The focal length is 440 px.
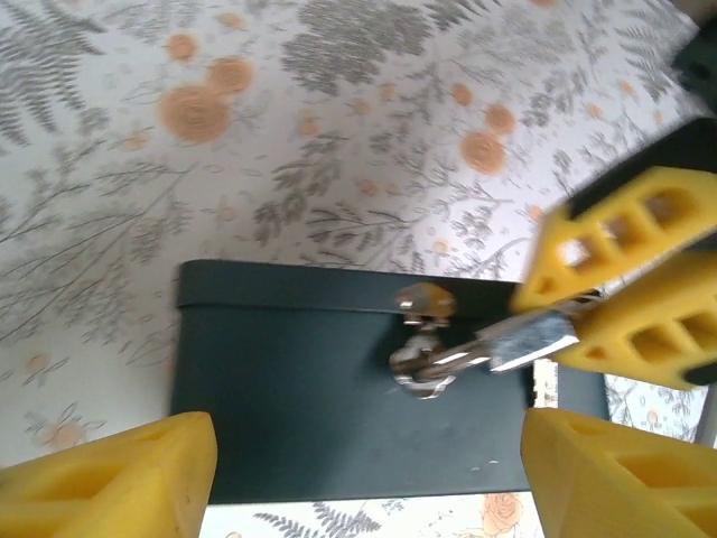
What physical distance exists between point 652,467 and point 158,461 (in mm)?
81

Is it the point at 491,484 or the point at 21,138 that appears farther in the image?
the point at 21,138

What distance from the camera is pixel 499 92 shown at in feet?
1.243

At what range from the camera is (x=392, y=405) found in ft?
0.483

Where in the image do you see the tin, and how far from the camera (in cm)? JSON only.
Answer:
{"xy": [315, 416], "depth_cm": 13.8}

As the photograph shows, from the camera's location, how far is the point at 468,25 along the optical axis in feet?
1.295

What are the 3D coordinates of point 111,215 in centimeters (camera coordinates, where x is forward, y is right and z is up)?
(26.4, -15.3, 3.3)

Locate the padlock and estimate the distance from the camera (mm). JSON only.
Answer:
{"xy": [527, 342], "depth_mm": 130}

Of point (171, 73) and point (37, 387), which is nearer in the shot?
point (37, 387)

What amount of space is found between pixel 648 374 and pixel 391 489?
3.34 inches

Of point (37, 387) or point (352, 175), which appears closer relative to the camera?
point (37, 387)

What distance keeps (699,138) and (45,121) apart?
1.086 ft

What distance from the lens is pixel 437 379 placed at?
0.139 meters

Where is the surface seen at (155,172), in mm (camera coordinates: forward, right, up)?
(279, -133, 63)

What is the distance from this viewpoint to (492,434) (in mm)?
153

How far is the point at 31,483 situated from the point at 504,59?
435 millimetres

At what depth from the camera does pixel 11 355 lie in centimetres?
22.9

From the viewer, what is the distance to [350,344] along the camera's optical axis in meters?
0.147

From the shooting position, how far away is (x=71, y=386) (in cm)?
23.2
